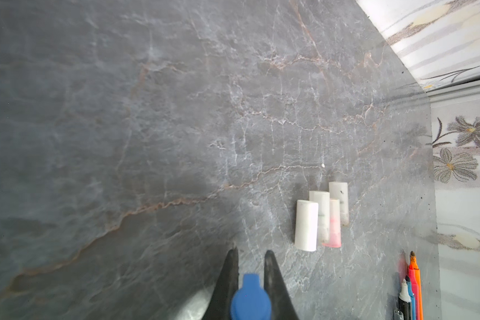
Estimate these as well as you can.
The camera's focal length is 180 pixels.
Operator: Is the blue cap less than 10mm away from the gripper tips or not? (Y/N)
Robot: N
